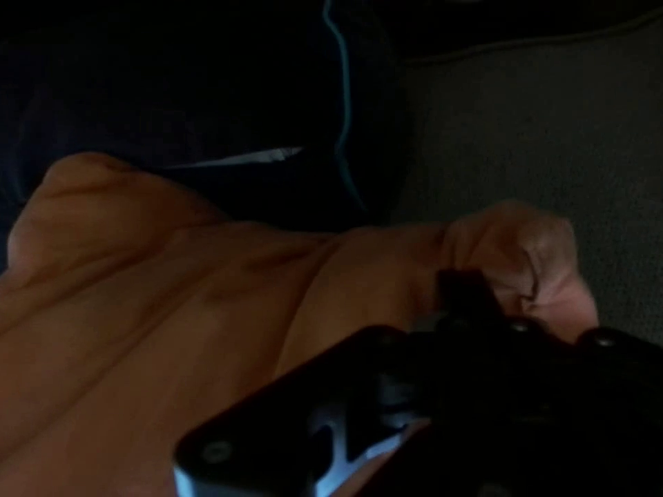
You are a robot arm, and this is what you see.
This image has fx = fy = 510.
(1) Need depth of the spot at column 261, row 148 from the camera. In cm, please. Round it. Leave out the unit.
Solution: 28
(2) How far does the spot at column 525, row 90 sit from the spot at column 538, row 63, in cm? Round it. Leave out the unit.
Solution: 2
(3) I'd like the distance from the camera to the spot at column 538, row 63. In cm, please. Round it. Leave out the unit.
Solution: 34
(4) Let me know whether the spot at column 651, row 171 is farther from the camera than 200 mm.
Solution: yes
